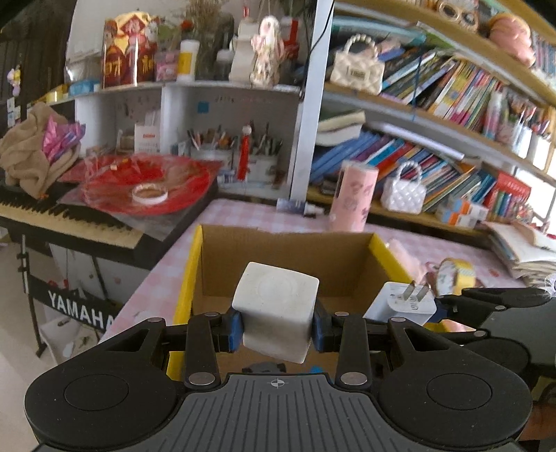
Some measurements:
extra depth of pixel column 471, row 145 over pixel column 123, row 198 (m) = 0.217
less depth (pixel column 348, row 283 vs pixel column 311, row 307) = pixel column 311, row 307
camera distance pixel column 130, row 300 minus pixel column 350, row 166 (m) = -0.178
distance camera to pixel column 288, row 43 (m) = 0.554
